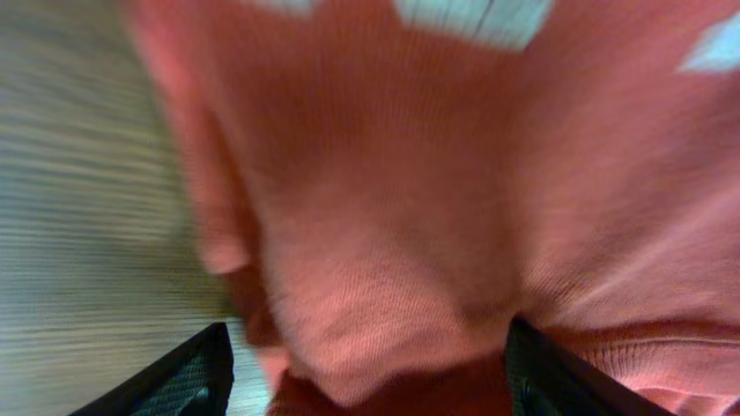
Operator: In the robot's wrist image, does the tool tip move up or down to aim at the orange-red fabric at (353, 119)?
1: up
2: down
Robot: 1
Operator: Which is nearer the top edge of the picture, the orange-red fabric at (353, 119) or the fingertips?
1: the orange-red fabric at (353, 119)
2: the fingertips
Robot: 1
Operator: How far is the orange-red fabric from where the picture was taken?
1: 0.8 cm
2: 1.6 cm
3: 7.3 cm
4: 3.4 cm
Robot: 3
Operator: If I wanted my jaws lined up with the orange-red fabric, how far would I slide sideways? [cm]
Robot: Left 0.3 cm
